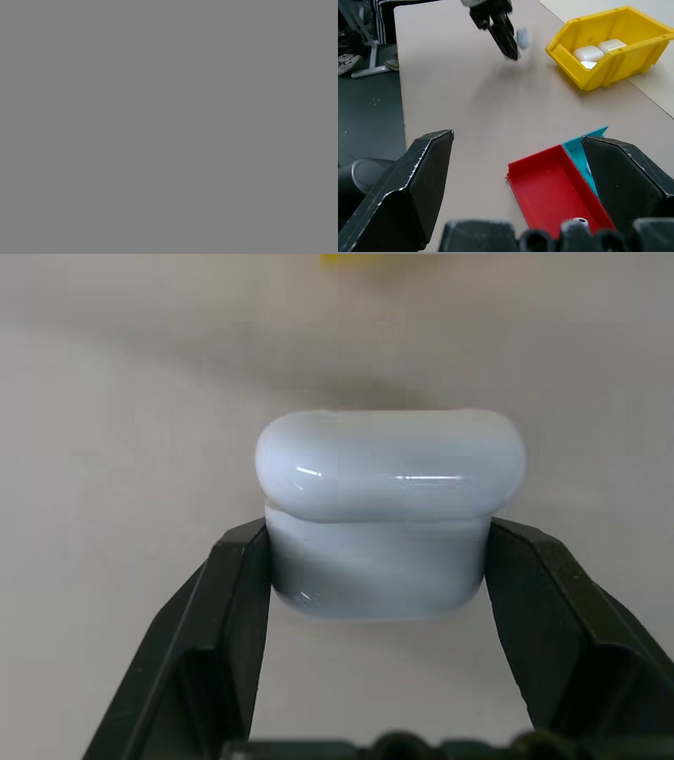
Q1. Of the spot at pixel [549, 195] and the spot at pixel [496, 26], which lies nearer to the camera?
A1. spot at pixel [549, 195]

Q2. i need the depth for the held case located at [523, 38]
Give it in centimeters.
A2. 35.3

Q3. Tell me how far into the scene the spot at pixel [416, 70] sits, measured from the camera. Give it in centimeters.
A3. 39.4

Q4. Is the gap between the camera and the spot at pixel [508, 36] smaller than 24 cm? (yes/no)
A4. No.

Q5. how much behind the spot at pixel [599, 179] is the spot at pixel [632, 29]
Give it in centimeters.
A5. 27.6

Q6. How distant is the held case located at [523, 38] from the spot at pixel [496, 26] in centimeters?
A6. 5.6

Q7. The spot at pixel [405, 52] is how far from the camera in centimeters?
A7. 43.6

